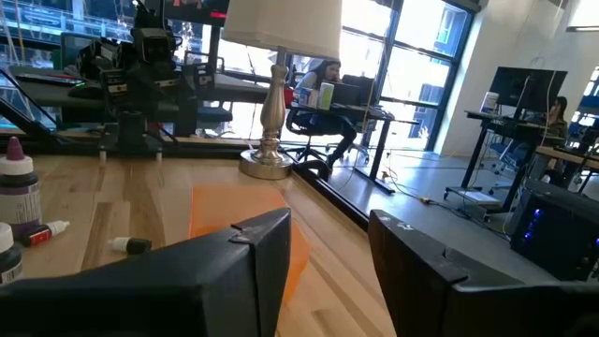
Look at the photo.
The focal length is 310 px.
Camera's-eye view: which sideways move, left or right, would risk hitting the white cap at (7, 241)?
left
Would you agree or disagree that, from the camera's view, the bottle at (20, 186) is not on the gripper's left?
disagree
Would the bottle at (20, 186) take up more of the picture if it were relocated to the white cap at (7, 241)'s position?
yes
